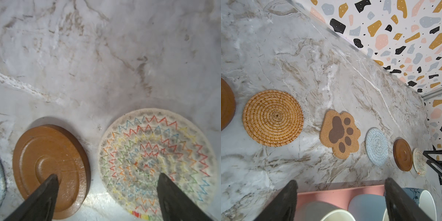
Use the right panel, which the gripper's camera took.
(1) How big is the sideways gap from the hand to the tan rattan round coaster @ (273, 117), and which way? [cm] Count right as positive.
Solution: -12.8
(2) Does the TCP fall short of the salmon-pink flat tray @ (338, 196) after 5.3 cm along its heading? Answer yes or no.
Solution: Yes.
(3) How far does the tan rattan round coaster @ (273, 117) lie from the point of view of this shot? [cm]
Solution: 24.0
